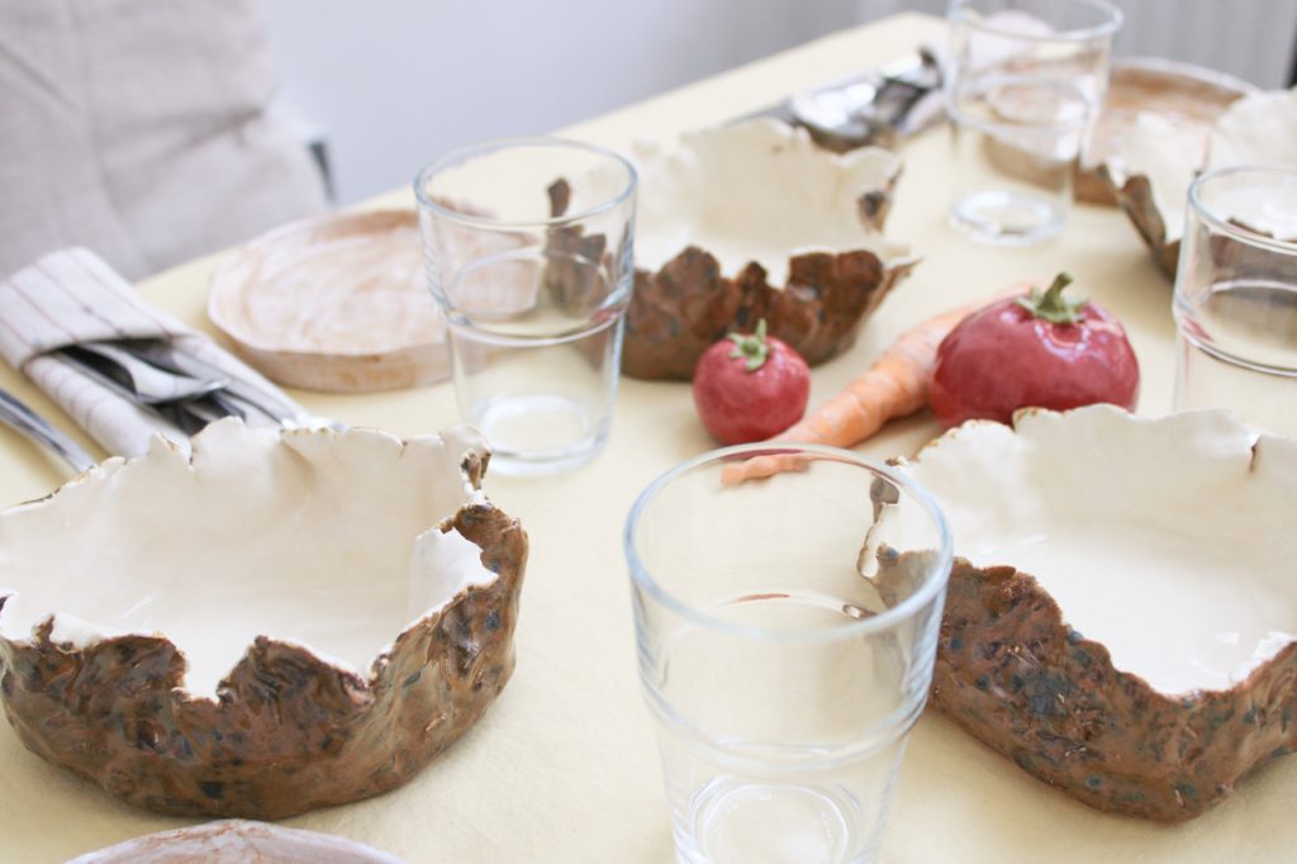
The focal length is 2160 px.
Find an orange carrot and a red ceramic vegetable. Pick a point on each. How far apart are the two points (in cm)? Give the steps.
Orange carrot: pixel (866, 397), depth ~ 78.8 cm
Red ceramic vegetable: pixel (1034, 360), depth ~ 75.5 cm
Offset across the image ~ 5.6 cm
Depth offset = 78.8 - 75.5 = 3.3 cm
Distance = sqrt(offset across the image**2 + depth offset**2) = sqrt(5.6**2 + 3.3**2) = 6.5 cm
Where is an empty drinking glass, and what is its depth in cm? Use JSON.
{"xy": [532, 289], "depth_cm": 78.5}
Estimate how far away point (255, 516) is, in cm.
70.2
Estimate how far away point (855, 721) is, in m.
0.58
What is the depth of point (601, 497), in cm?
76.6
